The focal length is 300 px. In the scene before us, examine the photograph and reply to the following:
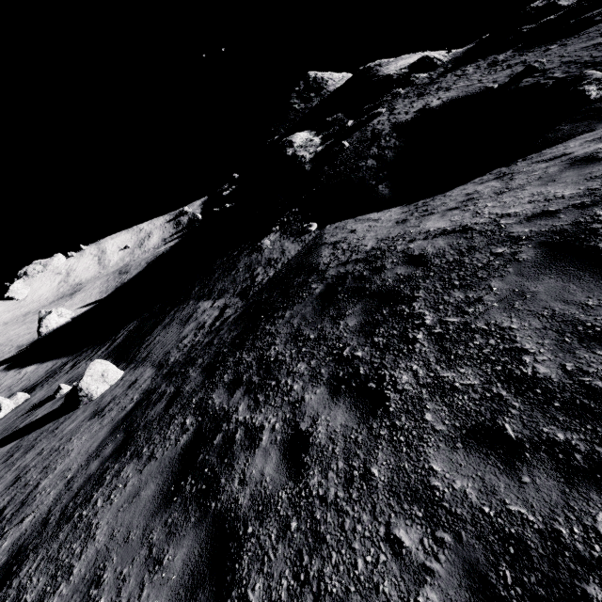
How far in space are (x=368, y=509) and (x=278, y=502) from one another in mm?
981

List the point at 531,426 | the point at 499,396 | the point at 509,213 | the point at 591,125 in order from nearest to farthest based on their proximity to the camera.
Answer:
the point at 531,426 → the point at 499,396 → the point at 509,213 → the point at 591,125

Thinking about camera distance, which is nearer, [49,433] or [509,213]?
[509,213]

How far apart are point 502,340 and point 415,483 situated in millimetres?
1799

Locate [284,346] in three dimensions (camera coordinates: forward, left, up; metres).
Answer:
(5.74, 0.31, -0.87)

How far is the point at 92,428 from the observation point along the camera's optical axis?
7.90 m

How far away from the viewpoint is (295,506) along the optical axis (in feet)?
9.59

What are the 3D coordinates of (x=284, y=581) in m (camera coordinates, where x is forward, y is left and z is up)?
(2.44, 0.13, -2.28)

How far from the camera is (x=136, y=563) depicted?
3352 millimetres

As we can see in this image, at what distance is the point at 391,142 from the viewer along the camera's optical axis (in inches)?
696

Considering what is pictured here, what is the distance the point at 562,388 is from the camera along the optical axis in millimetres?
2529

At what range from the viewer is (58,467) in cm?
685

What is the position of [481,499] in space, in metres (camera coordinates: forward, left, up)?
(2.20, -1.31, -1.45)

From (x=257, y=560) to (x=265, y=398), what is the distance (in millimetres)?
2128

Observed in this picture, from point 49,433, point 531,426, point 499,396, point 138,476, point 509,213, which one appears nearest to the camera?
point 531,426

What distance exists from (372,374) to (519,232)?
3350mm

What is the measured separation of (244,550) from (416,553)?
1620 millimetres

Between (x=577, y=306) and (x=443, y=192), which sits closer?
(x=577, y=306)

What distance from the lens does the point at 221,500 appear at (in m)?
3.47

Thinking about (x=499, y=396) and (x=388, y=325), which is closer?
(x=499, y=396)

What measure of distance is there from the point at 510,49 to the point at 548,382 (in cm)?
2759

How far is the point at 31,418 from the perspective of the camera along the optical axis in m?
12.8

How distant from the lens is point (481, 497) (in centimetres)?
221
